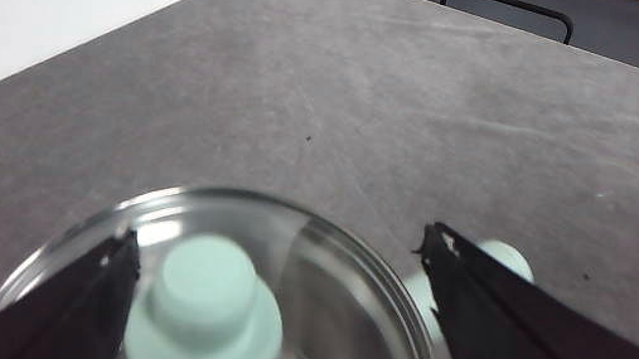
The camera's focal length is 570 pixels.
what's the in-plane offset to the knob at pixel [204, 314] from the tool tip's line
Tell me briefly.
Slide 0.9 inches to the left and 1.7 inches down.

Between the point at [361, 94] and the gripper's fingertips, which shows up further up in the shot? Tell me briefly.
The point at [361, 94] is further up in the shot.

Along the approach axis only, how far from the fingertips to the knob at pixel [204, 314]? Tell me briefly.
1.2 inches ahead.

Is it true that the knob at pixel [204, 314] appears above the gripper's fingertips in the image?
No.

